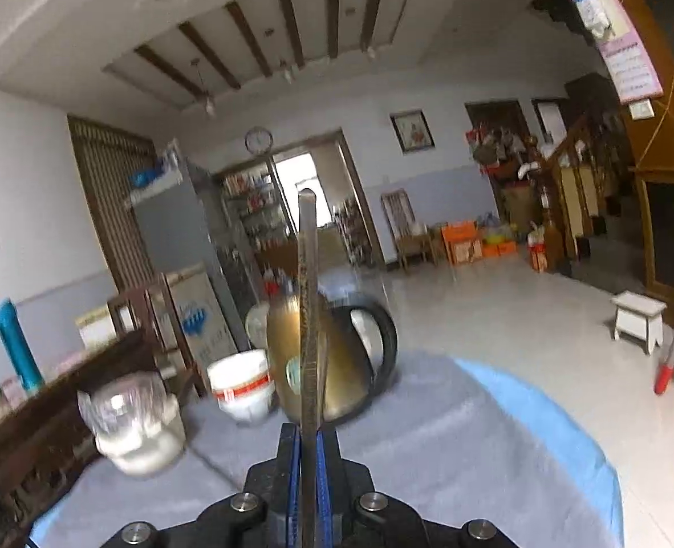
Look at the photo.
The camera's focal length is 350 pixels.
From where this photo was taken, how far away is pixel <224, 61>? (in feet) Format: JSON
Answer: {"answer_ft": 9.6}
Give me the direct distance from pixel <110, 451> to pixel <482, 312>. (in feet) Format: JSON
Answer: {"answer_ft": 8.0}
Depth to pixel <100, 432>, please. (in feet) Format: JSON
Answer: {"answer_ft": 1.5}
Now find how far pixel <224, 61> is from pixel <471, 290>. (in feet) Format: JSON
Answer: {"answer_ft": 10.4}
How far away from the viewer does pixel <482, 312> sit? (in feet) Format: JSON
Answer: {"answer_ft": 7.9}
So how far away from us is pixel <471, 290> in this picture? (in feet) Format: JSON
Answer: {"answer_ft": 9.7}
How far off is pixel <110, 451> from whoever took this picture? (in feet) Format: JSON
Answer: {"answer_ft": 1.4}
what depth is pixel <288, 412> at
(in feet) Format: JSON
Answer: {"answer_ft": 1.7}
